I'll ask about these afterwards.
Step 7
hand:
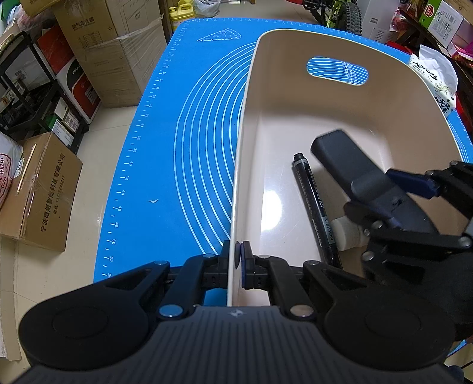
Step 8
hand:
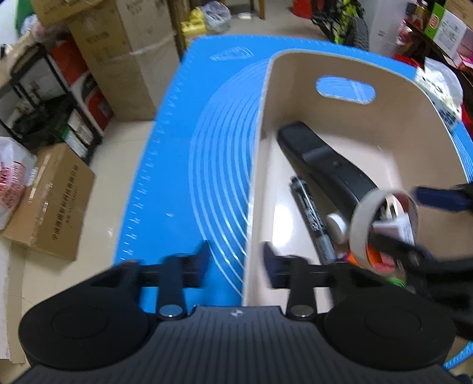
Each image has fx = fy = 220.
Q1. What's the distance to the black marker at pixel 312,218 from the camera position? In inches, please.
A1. The black marker at pixel 312,218 sits about 8.8 inches away.

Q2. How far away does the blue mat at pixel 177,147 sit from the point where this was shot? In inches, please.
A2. About 11.6 inches from the camera.

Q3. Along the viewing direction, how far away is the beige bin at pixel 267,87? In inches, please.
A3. About 7.0 inches from the camera.

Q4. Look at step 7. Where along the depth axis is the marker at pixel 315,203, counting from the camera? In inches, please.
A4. It's about 8.5 inches away.

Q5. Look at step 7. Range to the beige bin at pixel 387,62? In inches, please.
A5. Depth: 7.3 inches.

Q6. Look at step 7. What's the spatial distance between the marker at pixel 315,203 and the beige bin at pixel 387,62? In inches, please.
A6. I'd say 7.7 inches.

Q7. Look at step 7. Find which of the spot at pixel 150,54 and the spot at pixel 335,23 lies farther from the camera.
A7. I'd go with the spot at pixel 150,54.

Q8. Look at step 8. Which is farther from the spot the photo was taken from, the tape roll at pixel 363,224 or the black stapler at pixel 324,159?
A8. That's the black stapler.

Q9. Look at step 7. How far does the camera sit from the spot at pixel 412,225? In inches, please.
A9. Approximately 4.9 inches.

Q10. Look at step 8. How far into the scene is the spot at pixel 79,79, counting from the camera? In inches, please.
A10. Its depth is about 26.4 inches.

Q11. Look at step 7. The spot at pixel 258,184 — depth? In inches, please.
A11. Approximately 9.3 inches.

